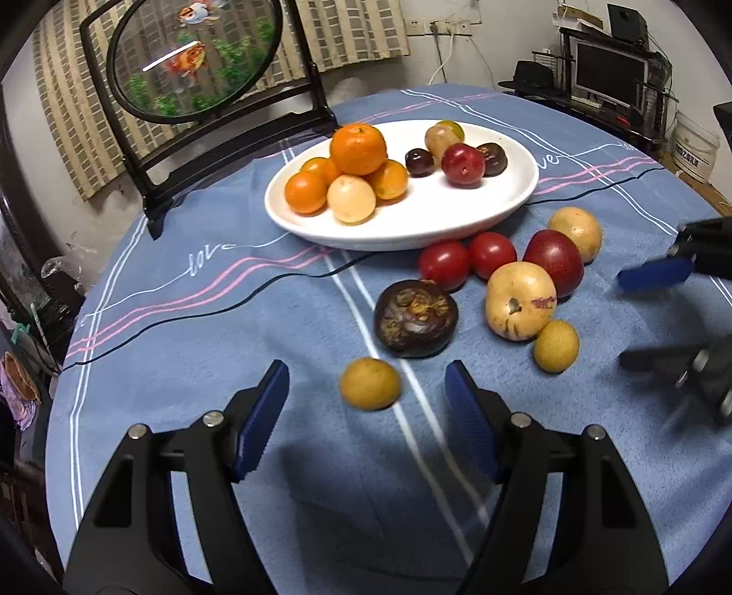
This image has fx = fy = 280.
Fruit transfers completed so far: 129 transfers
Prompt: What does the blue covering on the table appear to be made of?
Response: It appears to be made of fabric.

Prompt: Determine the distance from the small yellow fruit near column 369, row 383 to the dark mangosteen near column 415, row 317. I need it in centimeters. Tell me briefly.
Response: Estimated: 4.0 centimetres.

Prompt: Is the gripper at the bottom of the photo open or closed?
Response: The gripper is open.

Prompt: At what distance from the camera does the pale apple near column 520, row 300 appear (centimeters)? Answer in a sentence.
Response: That's 12.2 centimetres.

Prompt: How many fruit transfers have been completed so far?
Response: 129 transfers

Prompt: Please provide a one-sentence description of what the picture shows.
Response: A robotic gripper is positioned over a table covered with a blue striped cloth, on which several fruits lie in front of a white dish holding more fruit.

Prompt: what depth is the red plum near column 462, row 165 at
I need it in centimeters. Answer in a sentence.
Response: It's about 21.0 centimetres away.

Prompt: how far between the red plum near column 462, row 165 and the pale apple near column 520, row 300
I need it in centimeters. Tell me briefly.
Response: ~14.1 centimetres

